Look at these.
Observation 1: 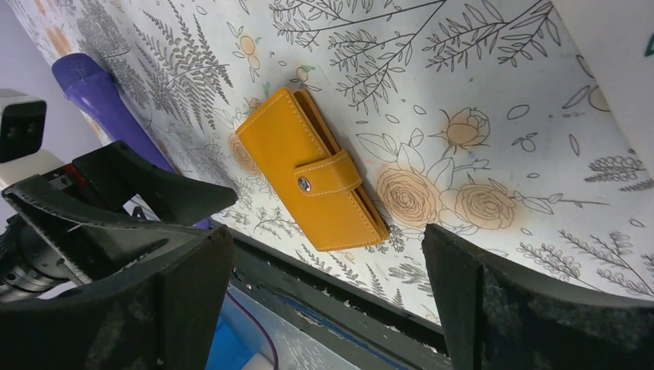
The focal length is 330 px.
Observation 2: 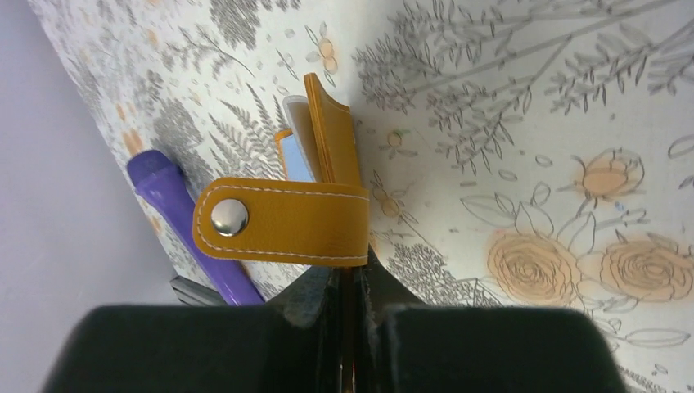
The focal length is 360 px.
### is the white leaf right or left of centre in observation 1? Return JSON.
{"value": "right"}

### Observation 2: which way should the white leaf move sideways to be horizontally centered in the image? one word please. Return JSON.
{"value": "left"}

